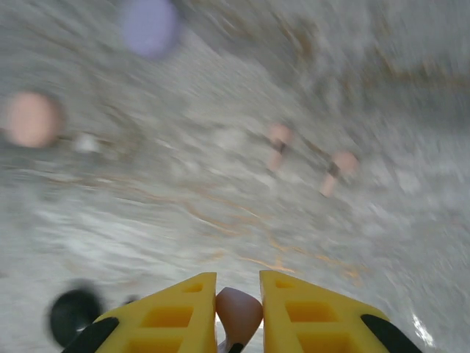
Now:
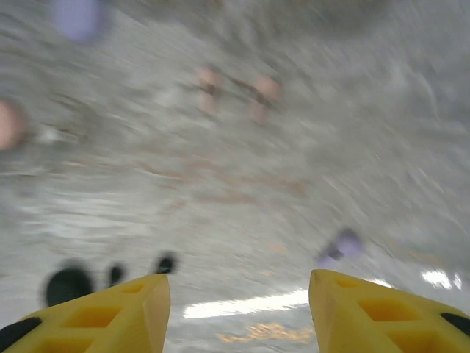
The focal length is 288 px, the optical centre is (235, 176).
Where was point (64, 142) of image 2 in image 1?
[101, 155]
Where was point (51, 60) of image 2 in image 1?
[104, 65]
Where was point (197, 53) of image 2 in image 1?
[272, 101]
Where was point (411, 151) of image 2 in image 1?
out of view
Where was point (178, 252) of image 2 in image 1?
hidden
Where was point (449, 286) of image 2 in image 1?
out of view
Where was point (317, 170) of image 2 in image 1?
[378, 261]
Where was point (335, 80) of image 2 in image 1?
[420, 172]
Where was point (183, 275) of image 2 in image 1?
hidden
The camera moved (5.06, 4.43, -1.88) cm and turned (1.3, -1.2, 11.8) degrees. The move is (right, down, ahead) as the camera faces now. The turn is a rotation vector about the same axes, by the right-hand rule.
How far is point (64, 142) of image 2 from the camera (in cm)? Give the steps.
Match in image 1: (101, 155)
Lens distortion: small
With the camera's turn undone = (101, 155) rotated by (-1.3, 1.2, -11.8) degrees = (107, 189)
Parallax in y = 189 − 142 = 47 px
Pixels from centre = 189 − 176 = 13 px
Depth = (focal length × move down − pixels from centre × move ahead) ÷ parallax = (288 × 4.43 − 13 × (-1.88)) ÷ 47 = (1275.84 − (-24.44)) ÷ 47 = 1300.28 ÷ 47 = 27.7 cm
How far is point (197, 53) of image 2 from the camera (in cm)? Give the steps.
Match in image 1: (272, 101)
Lens distortion: small
With the camera's turn undone = (272, 101) rotated by (-1.3, 1.2, -11.8) degrees = (262, 101)
Parallax in x = 262 − 197 = 65 px
Pixels from centre = 262 − 235 = 27 px
Depth = (focal length × move right − pixels from centre × move ahead) ÷ parallax = (288 × 5.06 − 27 × (-1.88)) ÷ 65 = (1457.28 − (-50.76)) ÷ 65 = 1508.04 ÷ 65 = 23.2 cm
